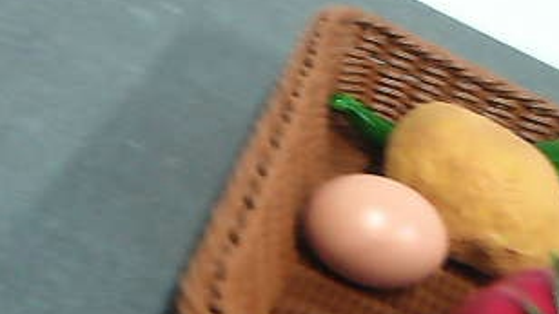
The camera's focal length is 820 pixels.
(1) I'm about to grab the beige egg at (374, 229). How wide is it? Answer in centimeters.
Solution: ~5.8 centimeters
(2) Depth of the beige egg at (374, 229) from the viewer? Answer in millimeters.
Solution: ~311 millimeters
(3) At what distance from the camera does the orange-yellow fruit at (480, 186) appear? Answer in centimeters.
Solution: ~34.5 centimeters
